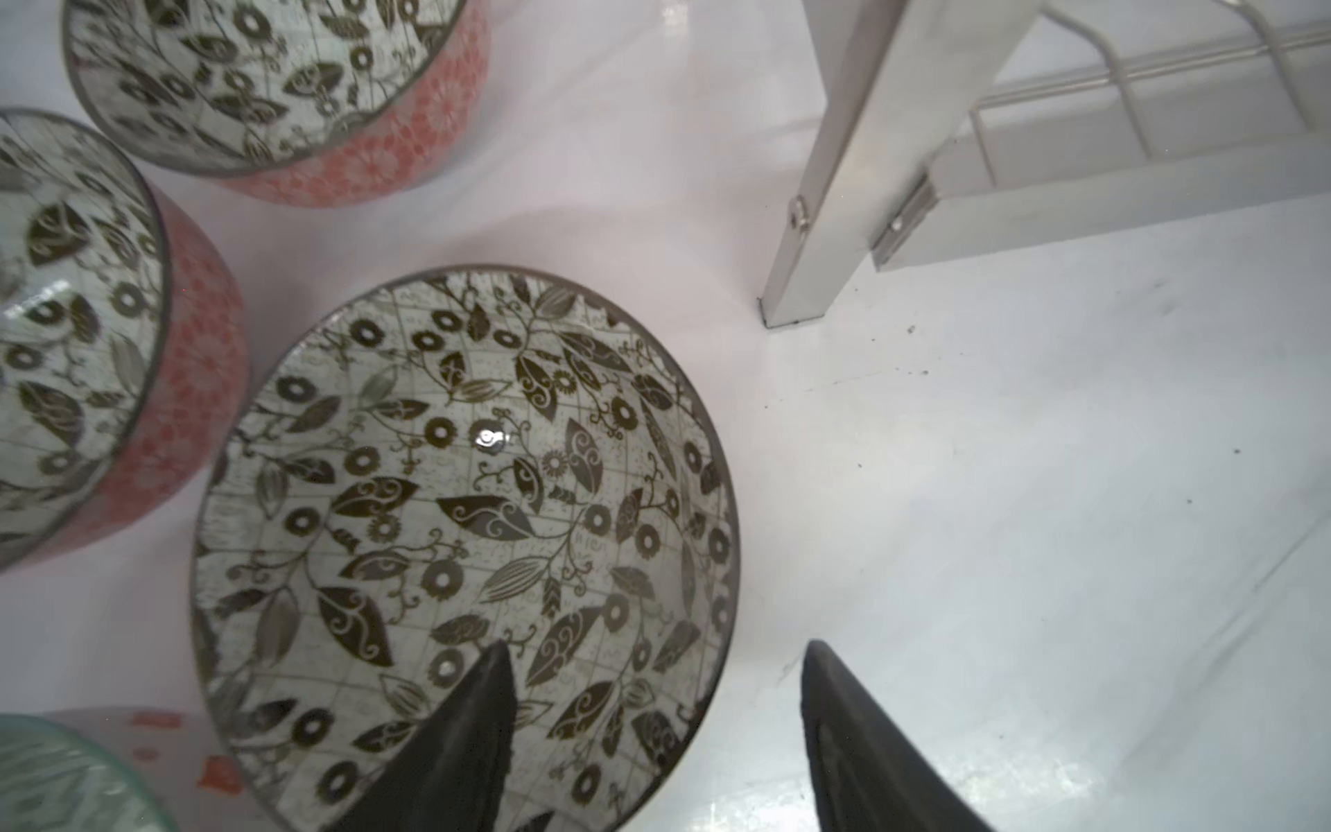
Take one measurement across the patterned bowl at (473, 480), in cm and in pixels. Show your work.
Physical span ~ 11.7 cm
Edges: (196, 549), (738, 549)
Span in pixels = 738 - 196 = 542 px
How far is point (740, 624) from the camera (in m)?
0.144
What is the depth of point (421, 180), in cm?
17.7
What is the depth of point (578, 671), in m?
0.126
